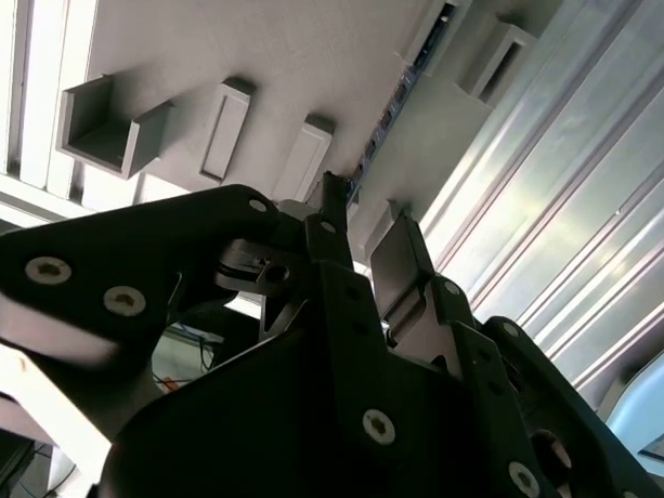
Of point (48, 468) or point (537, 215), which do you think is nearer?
point (537, 215)

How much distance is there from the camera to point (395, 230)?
154mm

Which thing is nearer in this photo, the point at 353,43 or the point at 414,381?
the point at 414,381

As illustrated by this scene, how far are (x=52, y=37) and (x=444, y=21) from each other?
0.205m

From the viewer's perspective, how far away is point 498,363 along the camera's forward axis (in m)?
0.094

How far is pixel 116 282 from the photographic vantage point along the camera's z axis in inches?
2.85

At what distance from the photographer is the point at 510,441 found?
0.074 m

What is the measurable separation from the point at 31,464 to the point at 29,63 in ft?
7.747

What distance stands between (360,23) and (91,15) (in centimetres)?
14.0

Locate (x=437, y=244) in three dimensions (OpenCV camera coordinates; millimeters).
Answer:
(69, -3, 283)

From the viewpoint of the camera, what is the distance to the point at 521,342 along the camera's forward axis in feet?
0.380

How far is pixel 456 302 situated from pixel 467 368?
33mm

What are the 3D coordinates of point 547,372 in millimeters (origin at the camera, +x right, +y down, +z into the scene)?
(54, 31, 107)

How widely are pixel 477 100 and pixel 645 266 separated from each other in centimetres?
16.8

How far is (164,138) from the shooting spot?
0.810 feet

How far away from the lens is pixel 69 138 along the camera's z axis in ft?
0.703

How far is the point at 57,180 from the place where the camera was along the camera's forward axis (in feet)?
0.900

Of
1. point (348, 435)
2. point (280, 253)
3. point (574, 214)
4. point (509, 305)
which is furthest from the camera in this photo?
point (509, 305)

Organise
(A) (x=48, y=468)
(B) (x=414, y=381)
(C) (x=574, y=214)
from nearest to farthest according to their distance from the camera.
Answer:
(B) (x=414, y=381) < (C) (x=574, y=214) < (A) (x=48, y=468)

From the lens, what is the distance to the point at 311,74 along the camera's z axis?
22.5 centimetres

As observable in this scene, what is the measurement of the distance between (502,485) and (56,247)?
8.2 centimetres

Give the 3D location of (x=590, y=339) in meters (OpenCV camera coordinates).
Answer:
(0.192, 0.067, 0.315)

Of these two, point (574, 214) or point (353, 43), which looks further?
point (574, 214)
